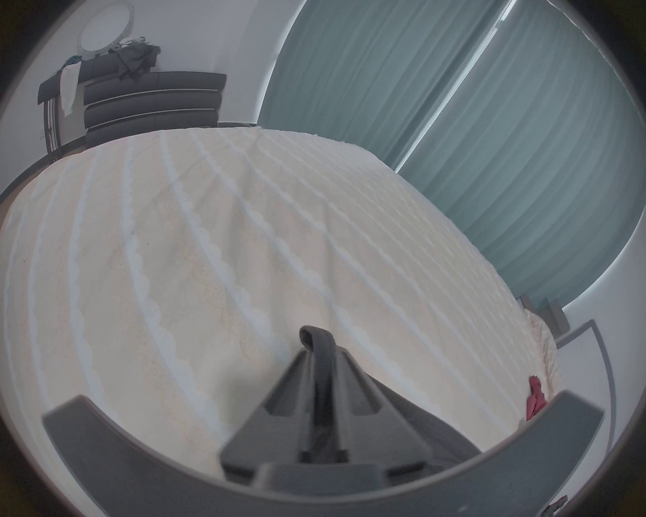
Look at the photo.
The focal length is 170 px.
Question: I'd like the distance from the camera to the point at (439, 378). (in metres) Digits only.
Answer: 0.179

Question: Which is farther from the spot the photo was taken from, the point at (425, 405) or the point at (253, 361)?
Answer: point at (425, 405)

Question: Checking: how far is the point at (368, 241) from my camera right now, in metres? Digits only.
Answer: 0.301

